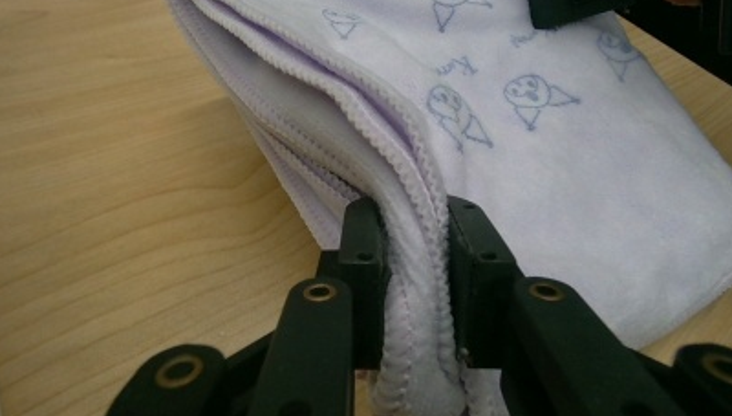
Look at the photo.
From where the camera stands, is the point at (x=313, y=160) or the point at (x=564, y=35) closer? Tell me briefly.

Looks like the point at (x=313, y=160).

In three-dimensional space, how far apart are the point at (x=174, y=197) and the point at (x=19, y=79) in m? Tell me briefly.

Straight line: 0.106 m.

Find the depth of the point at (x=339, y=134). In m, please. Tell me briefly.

0.098 m.

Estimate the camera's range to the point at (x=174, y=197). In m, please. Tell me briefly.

It's 0.166 m away.

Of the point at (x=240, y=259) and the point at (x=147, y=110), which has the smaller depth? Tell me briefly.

The point at (x=240, y=259) is nearer.

